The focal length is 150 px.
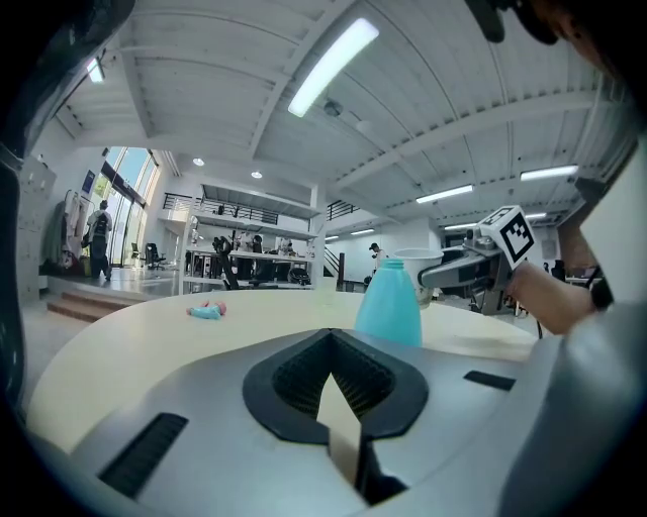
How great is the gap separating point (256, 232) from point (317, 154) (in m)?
1.80

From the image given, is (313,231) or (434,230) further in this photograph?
(434,230)

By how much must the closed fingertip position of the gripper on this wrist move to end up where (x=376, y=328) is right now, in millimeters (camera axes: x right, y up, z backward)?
(42, -18, -31)

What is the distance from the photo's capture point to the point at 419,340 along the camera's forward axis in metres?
0.14

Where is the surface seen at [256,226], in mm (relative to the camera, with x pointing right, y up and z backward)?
(-1035, 453, -2100)

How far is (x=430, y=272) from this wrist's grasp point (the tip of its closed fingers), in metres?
0.15

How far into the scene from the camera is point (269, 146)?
88.15 inches

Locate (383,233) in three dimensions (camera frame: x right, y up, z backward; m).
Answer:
(2.093, 0.879, -5.405)

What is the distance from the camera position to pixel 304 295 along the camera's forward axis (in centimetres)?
71.2

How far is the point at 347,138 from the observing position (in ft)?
6.70

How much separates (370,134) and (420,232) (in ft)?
12.57

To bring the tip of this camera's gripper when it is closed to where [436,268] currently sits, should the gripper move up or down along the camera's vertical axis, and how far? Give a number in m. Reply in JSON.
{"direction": "up", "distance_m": 0.039}

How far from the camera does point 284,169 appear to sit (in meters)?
2.69

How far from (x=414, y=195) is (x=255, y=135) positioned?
376.2 centimetres

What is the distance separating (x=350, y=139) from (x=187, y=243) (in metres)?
2.71

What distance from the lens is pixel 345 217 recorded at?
5.52 m

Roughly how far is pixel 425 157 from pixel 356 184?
162.5cm

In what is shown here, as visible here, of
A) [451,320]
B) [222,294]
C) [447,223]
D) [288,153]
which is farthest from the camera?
[447,223]

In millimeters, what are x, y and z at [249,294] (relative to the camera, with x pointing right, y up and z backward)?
(-340, -162, -616)

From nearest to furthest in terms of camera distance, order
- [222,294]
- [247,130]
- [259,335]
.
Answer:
1. [259,335]
2. [222,294]
3. [247,130]

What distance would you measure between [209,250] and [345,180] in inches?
112.14

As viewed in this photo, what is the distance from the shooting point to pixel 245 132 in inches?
72.41

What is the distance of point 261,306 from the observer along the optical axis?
0.44 metres

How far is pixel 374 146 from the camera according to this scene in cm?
213.9

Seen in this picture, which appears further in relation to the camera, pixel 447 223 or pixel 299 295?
pixel 447 223

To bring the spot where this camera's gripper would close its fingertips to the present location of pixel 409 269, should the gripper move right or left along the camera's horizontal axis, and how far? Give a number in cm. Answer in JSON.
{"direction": "right", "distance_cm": 11.0}

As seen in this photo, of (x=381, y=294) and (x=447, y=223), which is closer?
(x=381, y=294)
